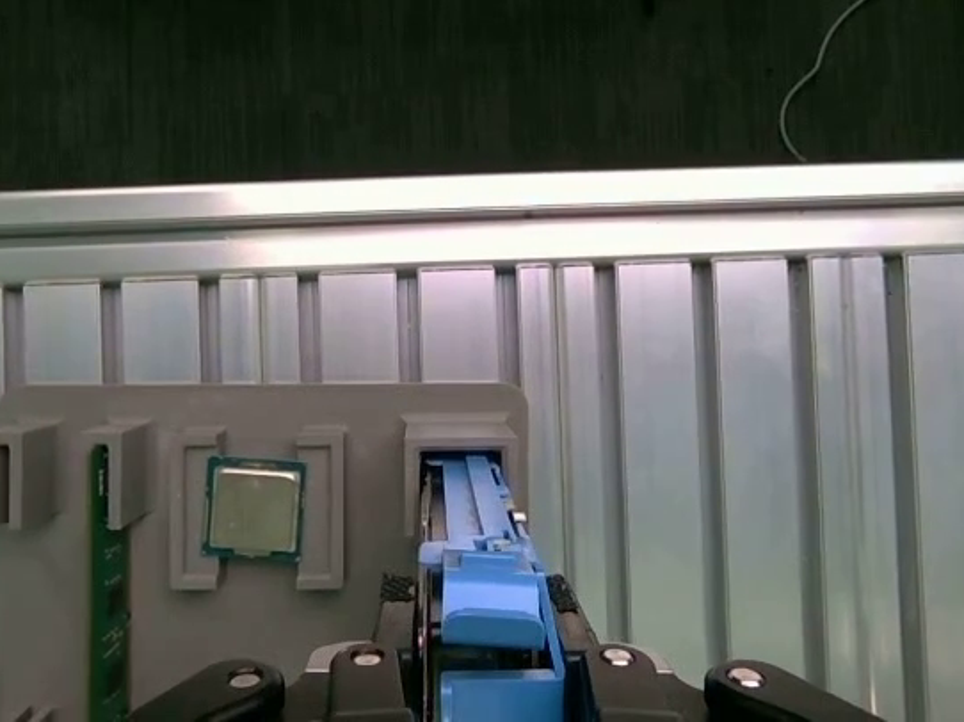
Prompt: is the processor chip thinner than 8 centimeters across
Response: Yes.

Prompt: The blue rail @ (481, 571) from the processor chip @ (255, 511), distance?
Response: About 14.6 centimeters, straight-line.

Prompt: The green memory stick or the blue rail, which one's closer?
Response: The blue rail is in front.

